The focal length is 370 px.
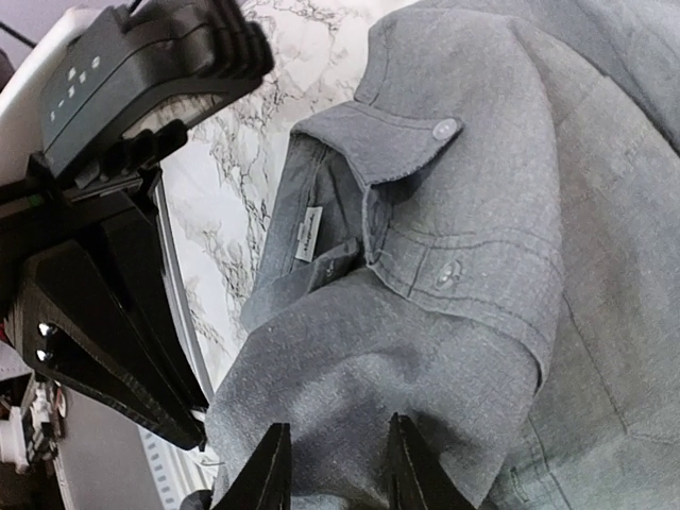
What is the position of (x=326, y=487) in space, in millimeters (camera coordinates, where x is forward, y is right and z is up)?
(89, -1, -66)

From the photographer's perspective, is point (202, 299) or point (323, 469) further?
point (202, 299)

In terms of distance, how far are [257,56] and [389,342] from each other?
3.65 inches

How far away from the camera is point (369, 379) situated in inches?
4.16

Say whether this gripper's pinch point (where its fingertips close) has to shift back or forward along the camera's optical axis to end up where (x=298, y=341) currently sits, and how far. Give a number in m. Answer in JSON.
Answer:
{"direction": "forward", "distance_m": 0.027}

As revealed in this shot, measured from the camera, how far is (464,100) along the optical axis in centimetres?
14.5

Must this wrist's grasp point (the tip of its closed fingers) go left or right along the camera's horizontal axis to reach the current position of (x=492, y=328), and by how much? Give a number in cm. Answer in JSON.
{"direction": "right", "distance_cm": 4.4}

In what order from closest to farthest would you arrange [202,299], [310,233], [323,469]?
[323,469] < [310,233] < [202,299]

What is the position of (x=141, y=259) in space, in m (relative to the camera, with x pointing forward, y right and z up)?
(0.110, -0.062, -0.003)

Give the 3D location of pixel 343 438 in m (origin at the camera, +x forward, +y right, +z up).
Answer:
(0.096, 0.003, -0.053)

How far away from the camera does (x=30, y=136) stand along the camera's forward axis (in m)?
0.07

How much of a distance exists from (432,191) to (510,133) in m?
0.04

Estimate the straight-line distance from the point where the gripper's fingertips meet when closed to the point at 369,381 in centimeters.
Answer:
2.0

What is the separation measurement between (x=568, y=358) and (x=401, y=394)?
8.6 centimetres

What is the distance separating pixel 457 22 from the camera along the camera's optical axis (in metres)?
0.15

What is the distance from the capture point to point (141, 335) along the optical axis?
0.10 metres

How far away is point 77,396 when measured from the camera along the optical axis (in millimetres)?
416

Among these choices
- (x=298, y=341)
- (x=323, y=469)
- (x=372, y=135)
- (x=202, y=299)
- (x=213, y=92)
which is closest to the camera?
(x=213, y=92)

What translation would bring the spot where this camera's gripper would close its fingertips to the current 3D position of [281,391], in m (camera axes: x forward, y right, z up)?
(0.013, -0.017, 0.009)

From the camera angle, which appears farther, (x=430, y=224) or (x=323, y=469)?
(x=430, y=224)

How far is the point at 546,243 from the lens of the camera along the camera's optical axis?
99 millimetres

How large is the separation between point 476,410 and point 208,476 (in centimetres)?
23.9

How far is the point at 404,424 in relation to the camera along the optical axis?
87 mm

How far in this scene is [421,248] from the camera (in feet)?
0.47

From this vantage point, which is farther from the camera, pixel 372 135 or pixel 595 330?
pixel 372 135

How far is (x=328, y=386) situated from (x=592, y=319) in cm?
11.5

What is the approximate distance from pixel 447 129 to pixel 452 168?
19mm
